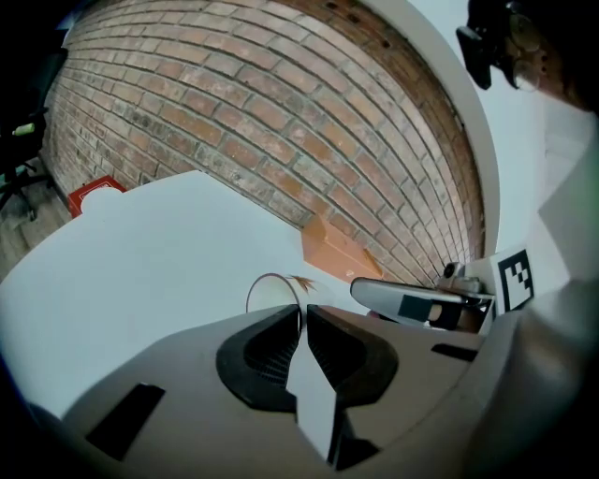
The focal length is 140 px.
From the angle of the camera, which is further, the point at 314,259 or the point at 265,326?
the point at 314,259

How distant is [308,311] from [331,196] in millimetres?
337

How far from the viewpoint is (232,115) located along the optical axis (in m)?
0.25

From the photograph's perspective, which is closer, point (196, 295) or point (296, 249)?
point (196, 295)

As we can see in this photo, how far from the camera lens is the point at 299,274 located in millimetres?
262

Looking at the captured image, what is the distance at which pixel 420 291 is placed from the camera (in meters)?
0.09

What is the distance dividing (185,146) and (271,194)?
0.27m

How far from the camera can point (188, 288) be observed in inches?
4.63

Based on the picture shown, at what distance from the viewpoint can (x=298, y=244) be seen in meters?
0.35

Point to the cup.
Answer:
(271,297)

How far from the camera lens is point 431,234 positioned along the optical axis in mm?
477

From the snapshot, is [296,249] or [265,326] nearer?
[265,326]

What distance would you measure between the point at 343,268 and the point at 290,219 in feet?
0.65

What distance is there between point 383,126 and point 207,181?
0.47 m

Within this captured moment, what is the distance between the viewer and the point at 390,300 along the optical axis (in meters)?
0.11

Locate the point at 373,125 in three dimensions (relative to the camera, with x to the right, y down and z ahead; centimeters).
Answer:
(18.8, -29.2, 28.3)

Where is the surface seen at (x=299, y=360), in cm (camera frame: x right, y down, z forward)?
(-0.1, 13.6, 12.9)

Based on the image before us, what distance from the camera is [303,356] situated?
136mm
